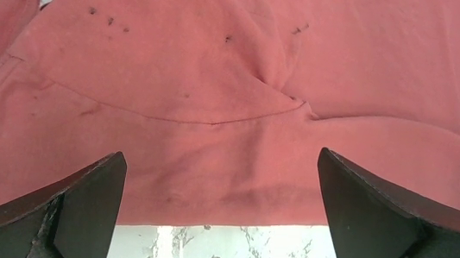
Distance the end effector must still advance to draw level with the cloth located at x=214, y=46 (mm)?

143 millimeters

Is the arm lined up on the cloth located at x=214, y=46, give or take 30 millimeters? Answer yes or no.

No

